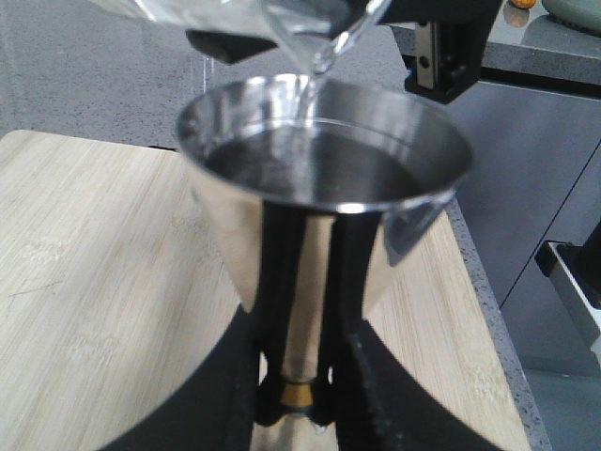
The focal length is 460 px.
**Question:** How far does the steel jigger at 320,188 lie from the point of view of this shot?
**Answer:** approximately 112 mm

**Question:** How much distance separates the camera from the spot at pixel 435,118?
**Answer:** approximately 107 mm

**Question:** Quick one: depth of the spot at pixel 394,240?
**Answer:** approximately 78 mm

**Question:** Distance between the steel jigger at 320,188 and the spot at pixel 394,240 please
**Answer:** approximately 37 mm

**Question:** Report the point-to-point distance between the spot at pixel 416,133 and the spot at pixel 208,234.
**Answer:** approximately 154 mm

**Question:** Let me know whether the spot at pixel 425,43 is farther from the camera than 80 mm.
**Answer:** yes

**Question:** Depth estimate for the spot at pixel 350,188, please.
**Answer:** approximately 111 mm

**Question:** Is the spot at pixel 428,202 farther from the camera than the spot at pixel 208,234?
**Answer:** no

